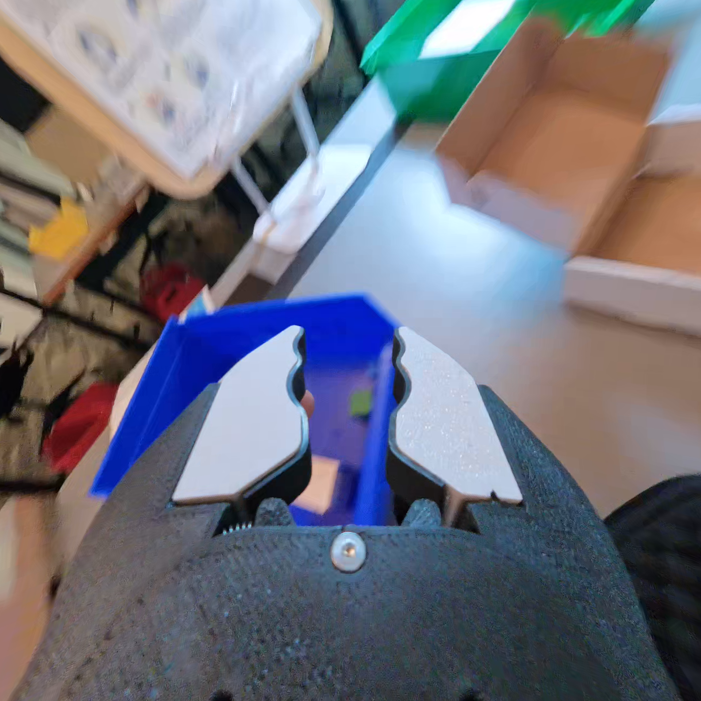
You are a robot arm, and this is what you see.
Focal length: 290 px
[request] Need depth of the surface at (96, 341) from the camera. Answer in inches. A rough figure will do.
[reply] 100 in
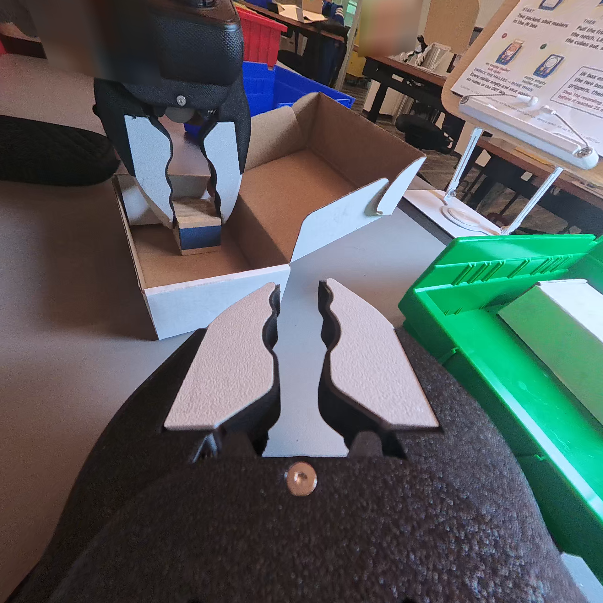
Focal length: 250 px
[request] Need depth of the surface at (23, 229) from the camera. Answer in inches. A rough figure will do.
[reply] 9 in
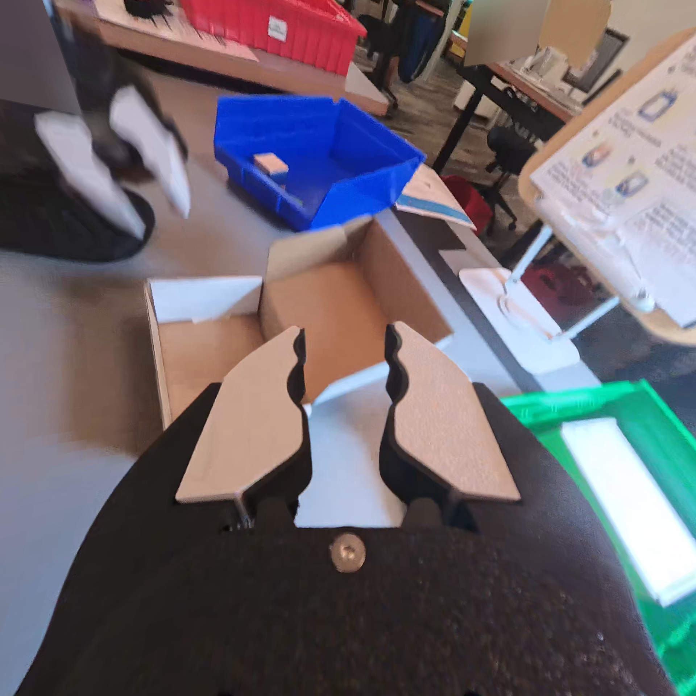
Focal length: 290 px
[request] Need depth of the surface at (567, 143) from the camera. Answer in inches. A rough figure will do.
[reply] 16 in
